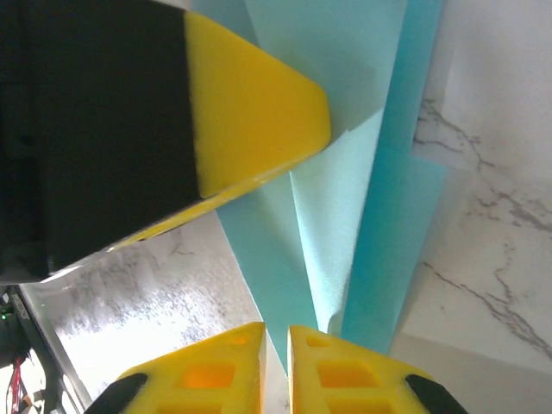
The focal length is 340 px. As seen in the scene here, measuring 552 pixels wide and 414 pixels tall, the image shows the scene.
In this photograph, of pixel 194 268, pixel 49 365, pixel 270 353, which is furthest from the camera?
pixel 49 365

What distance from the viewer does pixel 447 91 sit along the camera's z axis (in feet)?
0.256

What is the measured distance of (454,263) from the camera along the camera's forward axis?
3.18 inches

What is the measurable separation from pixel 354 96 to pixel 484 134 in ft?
0.105

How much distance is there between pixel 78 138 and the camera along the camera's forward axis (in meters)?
0.064

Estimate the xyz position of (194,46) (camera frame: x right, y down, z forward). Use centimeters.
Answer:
(-1.5, -3.0, 6.3)

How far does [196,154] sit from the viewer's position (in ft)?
0.210

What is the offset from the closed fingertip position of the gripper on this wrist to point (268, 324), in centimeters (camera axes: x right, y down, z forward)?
(-0.3, 0.5, 2.9)

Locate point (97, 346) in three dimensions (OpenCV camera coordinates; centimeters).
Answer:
(-12.5, 9.6, 23.6)

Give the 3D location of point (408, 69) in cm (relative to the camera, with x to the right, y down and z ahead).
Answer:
(3.2, -3.4, 8.1)

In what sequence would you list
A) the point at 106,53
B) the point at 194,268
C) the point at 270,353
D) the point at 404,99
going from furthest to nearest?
the point at 194,268, the point at 270,353, the point at 404,99, the point at 106,53

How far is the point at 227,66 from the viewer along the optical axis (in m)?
0.066

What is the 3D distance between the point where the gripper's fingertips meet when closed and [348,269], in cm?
2.8

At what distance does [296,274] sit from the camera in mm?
113

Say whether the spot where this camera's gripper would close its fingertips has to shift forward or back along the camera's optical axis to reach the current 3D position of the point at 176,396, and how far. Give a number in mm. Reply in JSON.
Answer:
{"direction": "back", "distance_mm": 35}

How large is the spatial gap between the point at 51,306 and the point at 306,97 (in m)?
0.322

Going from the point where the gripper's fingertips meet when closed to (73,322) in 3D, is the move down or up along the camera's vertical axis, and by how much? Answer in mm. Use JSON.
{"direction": "down", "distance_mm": 52}

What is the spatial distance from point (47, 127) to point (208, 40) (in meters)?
0.035

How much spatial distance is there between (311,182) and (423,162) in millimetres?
31

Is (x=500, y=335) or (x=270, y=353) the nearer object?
(x=500, y=335)

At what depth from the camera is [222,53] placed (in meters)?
0.065

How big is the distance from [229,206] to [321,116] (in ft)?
0.191

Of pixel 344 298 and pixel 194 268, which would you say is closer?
pixel 344 298

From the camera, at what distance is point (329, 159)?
0.094 metres

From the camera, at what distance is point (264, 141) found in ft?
0.234

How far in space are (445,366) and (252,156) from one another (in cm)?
7.1

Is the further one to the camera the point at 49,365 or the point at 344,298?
the point at 49,365
